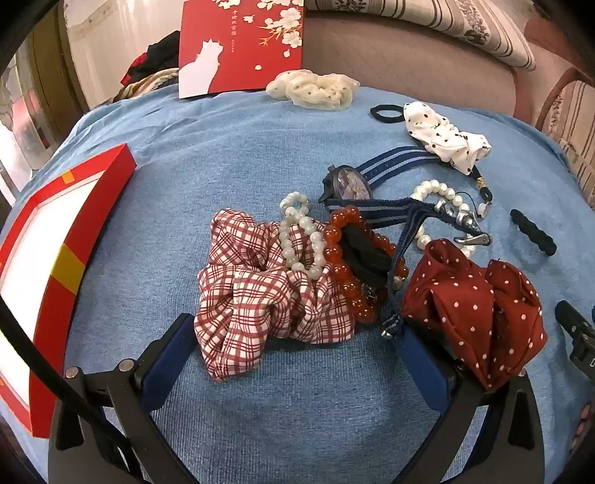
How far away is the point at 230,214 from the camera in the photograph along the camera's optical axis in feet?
0.34

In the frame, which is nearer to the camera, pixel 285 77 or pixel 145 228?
pixel 145 228

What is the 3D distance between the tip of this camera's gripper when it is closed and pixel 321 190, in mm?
80

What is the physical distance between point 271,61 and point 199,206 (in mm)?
319

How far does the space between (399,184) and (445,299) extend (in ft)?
0.39

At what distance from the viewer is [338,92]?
241 mm

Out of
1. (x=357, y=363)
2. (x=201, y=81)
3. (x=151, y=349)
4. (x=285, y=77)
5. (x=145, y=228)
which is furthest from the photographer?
(x=201, y=81)

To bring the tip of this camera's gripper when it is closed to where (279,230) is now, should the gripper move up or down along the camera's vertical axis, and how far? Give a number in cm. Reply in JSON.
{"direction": "up", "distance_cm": 4.4}

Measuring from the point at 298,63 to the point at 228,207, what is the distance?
0.32 m

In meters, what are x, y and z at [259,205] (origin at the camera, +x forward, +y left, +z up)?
(0.143, 0.023, 0.028)

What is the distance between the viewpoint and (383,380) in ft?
0.27

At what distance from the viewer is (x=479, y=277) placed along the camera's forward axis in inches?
2.56

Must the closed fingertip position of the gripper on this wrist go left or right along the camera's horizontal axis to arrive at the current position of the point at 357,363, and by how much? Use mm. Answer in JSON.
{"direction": "right", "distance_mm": 27}

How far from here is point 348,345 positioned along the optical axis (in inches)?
3.67

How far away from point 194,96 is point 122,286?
390mm

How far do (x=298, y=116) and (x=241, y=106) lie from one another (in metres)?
0.09

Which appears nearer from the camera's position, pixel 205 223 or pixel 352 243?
pixel 352 243

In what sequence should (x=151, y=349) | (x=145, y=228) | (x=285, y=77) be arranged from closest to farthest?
(x=151, y=349) < (x=145, y=228) < (x=285, y=77)

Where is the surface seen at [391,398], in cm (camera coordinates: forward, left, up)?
(7.7, -4.2, -6.5)

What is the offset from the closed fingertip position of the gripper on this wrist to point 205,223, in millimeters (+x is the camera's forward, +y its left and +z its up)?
(4, 56, 51)

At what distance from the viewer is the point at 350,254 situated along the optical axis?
3.43 inches

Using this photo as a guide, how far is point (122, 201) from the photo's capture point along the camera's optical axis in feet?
0.50

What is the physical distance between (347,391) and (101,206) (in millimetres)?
207

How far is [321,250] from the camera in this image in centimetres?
9.1

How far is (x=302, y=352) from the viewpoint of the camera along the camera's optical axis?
0.302ft

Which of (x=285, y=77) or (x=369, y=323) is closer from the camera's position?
(x=369, y=323)

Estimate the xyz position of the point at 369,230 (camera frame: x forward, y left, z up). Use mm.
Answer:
(92, -31, 8)
